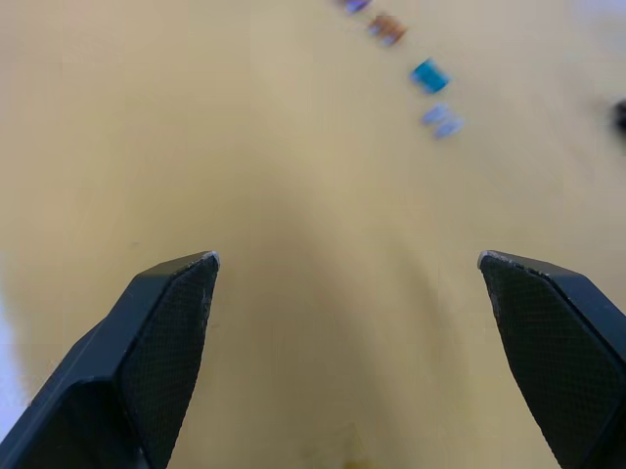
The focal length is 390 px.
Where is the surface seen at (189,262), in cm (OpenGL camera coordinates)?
(-2.6, -0.7, -8.6)

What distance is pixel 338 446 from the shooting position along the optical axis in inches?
4.11

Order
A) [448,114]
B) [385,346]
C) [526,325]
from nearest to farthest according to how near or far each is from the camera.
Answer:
[526,325] → [385,346] → [448,114]

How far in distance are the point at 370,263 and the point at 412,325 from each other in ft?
0.09

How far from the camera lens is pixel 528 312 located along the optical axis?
3.10 inches

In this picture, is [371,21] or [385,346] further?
[371,21]

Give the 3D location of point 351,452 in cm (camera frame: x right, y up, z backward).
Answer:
(1.2, -6.1, -10.5)

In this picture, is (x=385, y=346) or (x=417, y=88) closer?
(x=385, y=346)

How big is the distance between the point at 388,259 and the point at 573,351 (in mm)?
88

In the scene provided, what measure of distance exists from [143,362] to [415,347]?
0.320 feet

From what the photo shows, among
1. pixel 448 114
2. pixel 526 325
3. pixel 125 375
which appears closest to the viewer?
pixel 125 375

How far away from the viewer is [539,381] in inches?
2.96

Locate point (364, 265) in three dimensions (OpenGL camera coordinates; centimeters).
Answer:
(2.2, -1.3, -14.7)

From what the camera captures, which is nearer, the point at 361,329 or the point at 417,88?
the point at 361,329

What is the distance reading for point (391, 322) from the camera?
13.7 cm

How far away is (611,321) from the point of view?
0.06 meters

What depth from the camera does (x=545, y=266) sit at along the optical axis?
0.08 meters

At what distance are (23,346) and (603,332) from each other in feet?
0.43

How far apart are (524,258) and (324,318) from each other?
0.07 m

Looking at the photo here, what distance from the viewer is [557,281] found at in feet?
0.24

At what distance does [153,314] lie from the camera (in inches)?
2.57

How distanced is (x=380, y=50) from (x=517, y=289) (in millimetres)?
183

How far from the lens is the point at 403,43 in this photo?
0.23 metres
